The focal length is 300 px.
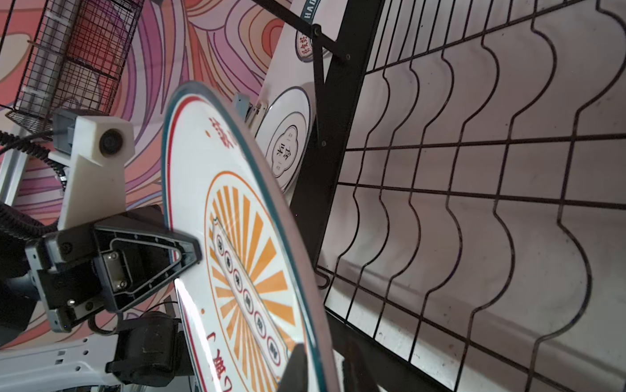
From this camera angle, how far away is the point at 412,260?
0.24 m

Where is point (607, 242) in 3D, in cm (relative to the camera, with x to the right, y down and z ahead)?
(15.3, 2.2, 15.2)

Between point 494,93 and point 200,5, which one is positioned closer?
point 494,93

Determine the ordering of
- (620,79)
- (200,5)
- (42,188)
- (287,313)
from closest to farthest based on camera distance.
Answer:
1. (287,313)
2. (620,79)
3. (42,188)
4. (200,5)

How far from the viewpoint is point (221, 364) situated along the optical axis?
0.19m

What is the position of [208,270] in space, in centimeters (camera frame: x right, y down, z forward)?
(-6.8, 4.5, 19.9)

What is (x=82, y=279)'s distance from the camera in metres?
0.23

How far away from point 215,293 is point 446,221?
0.17 metres

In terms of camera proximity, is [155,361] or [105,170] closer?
[105,170]

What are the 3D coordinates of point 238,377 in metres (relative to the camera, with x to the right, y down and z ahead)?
(-0.042, 0.096, 0.172)

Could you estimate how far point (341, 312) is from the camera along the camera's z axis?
293 mm

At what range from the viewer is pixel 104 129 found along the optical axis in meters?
0.22

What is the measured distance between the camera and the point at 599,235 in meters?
0.15

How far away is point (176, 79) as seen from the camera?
0.67m

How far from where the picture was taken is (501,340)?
183 millimetres

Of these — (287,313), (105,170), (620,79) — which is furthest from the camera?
(105,170)

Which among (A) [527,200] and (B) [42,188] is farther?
(B) [42,188]

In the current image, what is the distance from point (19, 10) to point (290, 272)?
2.395 feet

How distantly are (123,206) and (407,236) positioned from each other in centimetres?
24.2

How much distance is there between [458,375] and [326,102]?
255 millimetres

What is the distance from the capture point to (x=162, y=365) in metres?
0.43

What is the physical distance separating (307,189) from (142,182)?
1.741 feet

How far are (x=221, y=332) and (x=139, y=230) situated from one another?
0.302ft
